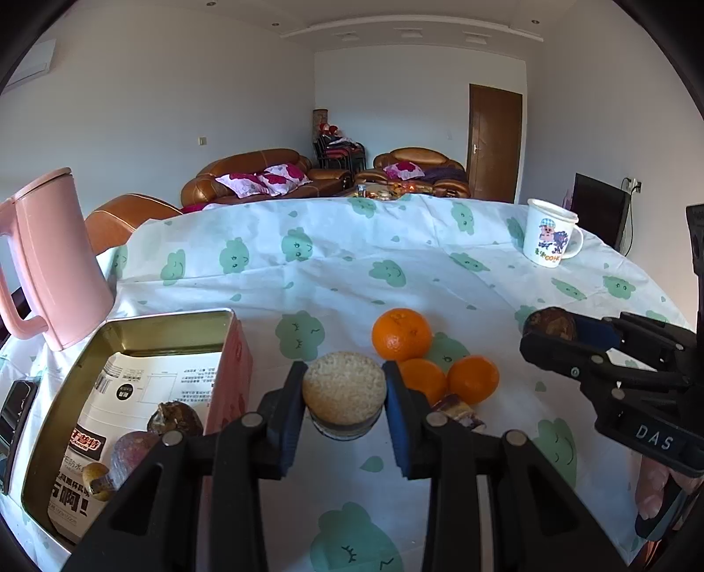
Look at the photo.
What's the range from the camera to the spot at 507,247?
The spot at 507,247 sits about 41.2 cm away.

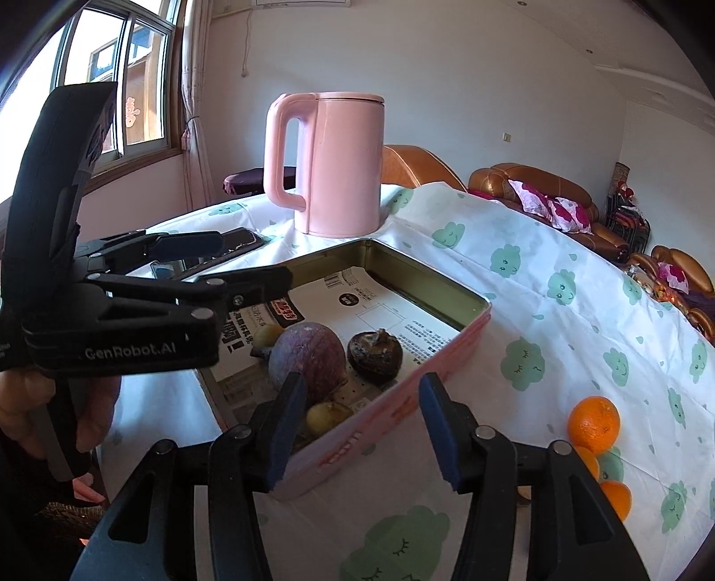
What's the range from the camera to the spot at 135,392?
The spot at 135,392 sits about 14.9 cm away.

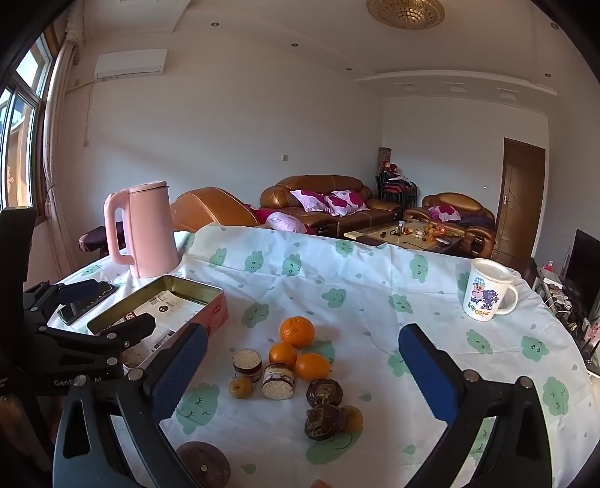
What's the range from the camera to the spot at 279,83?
The spot at 279,83 sits about 247.8 cm away.

